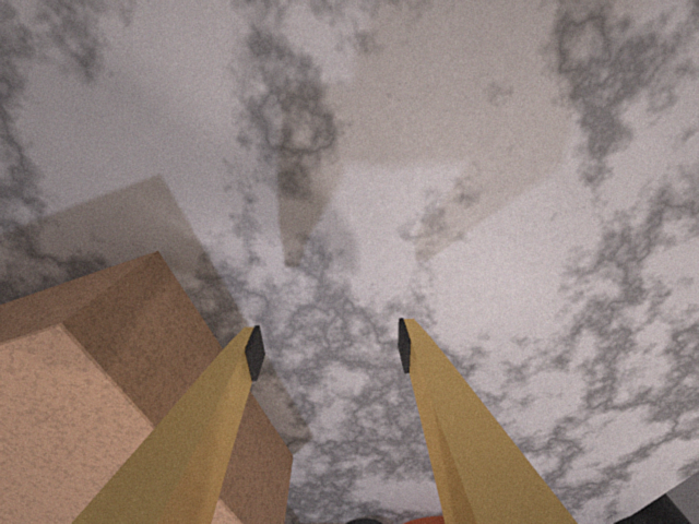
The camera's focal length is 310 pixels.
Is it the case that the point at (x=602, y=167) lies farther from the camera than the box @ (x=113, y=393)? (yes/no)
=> yes
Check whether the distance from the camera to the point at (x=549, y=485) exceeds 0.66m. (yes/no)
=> no
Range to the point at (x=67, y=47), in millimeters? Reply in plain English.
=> The camera sees the point at (x=67, y=47) at a depth of 131mm.
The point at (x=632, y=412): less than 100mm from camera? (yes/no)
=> no
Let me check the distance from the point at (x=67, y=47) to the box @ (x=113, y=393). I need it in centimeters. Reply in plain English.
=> A straight line from the point at (x=67, y=47) to the box @ (x=113, y=393) would be 14.5cm long.
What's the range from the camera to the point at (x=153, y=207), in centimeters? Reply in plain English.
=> The estimated depth of the point at (x=153, y=207) from the camera is 16.1cm.
